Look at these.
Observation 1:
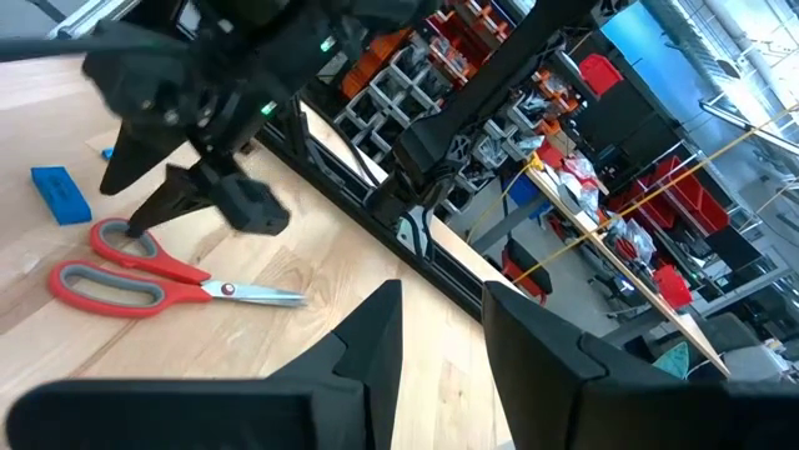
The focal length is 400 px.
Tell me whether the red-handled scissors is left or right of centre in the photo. left
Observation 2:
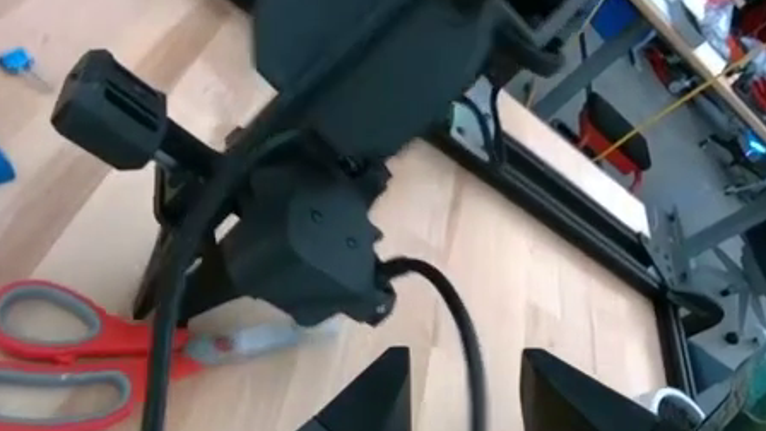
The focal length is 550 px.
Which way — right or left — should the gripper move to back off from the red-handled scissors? right
